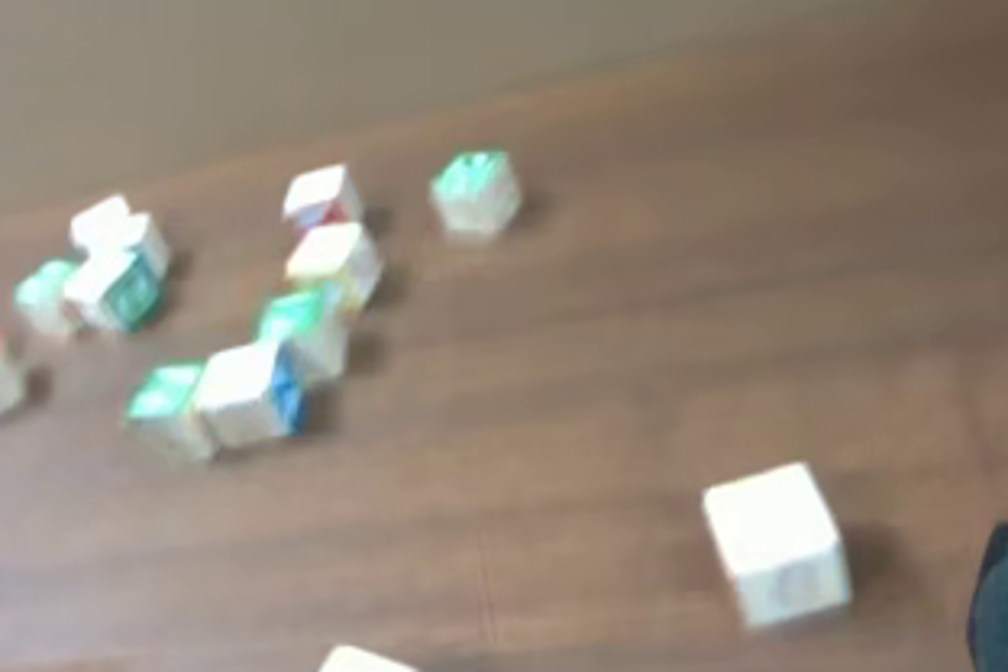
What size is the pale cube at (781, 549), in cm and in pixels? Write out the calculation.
Actual size ≈ 3.9 cm
Opposite edges: (757, 476), (803, 614)
Size in the image = √((803 − 757)² + (614 − 476)²) = 145 px
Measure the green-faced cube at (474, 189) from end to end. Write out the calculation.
Actual size ≈ 4.1 cm
Opposite edges: (463, 157), (490, 237)
Size in the image = √((490 − 463)² + (237 − 157)²) = 84 px
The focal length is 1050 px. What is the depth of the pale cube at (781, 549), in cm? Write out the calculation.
Depth = focal length × actual size / size in the image = 1050 × 3.9 / 145 = 28.2 cm
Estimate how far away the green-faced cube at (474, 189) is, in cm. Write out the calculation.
Depth = focal length × actual size / size in the image = 1050 × 4.1 / 84 = 51.2 cm
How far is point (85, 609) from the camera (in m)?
0.392
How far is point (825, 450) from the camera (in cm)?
34.5
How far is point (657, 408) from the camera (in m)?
0.386
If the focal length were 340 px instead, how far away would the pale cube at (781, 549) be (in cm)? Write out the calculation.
Depth = focal length × actual size / size in the image = 340 × 3.9 / 145 = 9.1 cm
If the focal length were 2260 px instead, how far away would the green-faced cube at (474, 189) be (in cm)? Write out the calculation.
Depth = focal length × actual size / size in the image = 2260 × 4.1 / 84 = 110.3 cm
